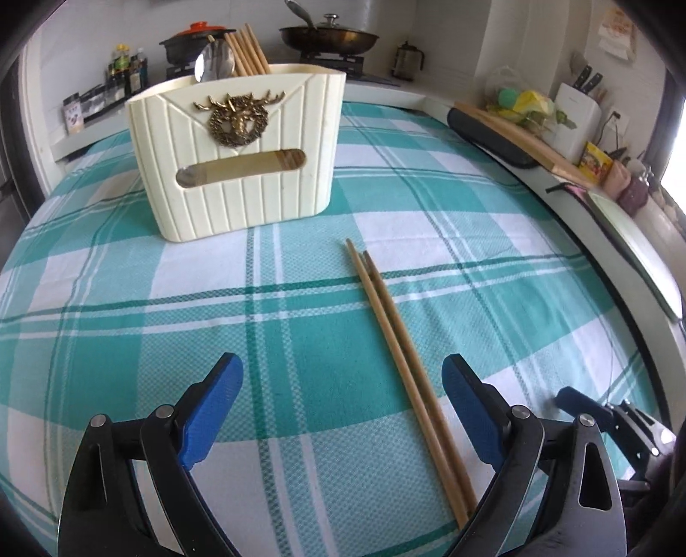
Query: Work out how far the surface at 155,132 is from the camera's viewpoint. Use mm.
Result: It's 115 mm away.
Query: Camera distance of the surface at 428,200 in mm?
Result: The depth is 272 mm.
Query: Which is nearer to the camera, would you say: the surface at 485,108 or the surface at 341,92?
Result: The nearer one is the surface at 341,92.
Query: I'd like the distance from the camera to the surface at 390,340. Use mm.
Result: 155 mm or so.
